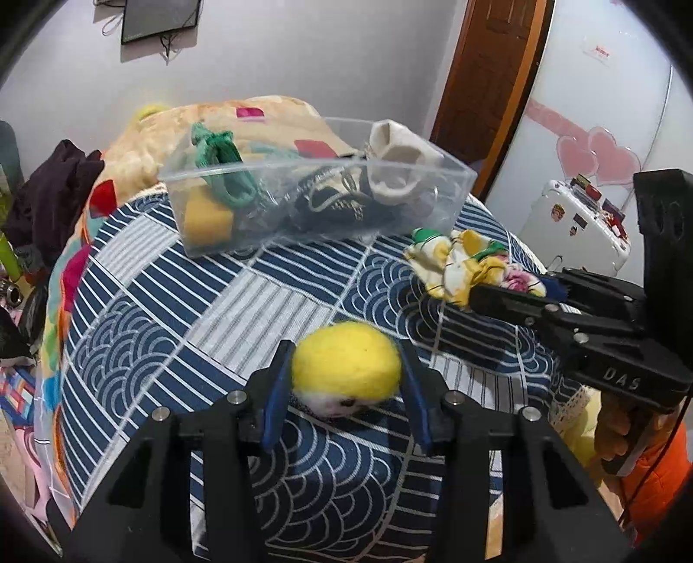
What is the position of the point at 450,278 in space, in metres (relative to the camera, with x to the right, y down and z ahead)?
(0.058, -0.001, 0.141)

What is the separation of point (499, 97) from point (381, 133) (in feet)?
6.50

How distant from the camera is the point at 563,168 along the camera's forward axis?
827 mm

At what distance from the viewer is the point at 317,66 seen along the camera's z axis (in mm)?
1235

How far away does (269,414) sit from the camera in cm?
7.2

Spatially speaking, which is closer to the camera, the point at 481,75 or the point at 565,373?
the point at 565,373

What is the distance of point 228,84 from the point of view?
1053 millimetres

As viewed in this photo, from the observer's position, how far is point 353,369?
0.324ft

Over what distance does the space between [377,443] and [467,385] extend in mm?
72

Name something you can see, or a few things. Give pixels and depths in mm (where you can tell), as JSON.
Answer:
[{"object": "white suitcase", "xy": [576, 224]}, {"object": "clear plastic bin", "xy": [303, 203]}, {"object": "patterned blanket", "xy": [260, 111], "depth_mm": 637}, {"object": "fuzzy yellow ball", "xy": [345, 367], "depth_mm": 99}]

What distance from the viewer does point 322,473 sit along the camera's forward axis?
0.350 ft

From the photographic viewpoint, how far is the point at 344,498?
0.315 feet

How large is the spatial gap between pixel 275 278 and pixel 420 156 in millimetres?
153

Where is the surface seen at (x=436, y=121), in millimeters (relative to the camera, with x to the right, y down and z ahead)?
(780, -1384, 1934)

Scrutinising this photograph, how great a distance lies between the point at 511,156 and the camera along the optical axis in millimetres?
1047

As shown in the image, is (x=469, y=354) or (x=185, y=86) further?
(x=185, y=86)

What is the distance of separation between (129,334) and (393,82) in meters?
2.15

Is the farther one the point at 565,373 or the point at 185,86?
the point at 185,86
